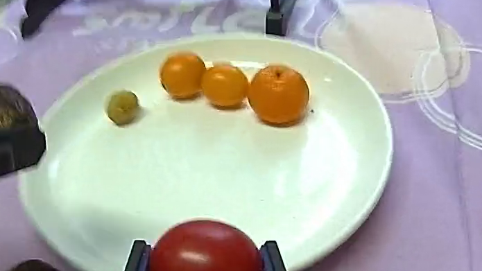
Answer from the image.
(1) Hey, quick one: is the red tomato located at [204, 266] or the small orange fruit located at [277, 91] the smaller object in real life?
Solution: The red tomato.
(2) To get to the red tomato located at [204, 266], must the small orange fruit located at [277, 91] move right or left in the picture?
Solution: Left.
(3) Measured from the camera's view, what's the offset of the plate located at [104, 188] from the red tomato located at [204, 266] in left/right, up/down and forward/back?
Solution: Left: 7.1 cm, up: 0.1 cm, forward: 19.3 cm.
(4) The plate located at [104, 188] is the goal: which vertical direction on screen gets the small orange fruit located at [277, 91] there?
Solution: Down.
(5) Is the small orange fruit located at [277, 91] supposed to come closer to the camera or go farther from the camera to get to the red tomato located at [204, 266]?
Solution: Closer.
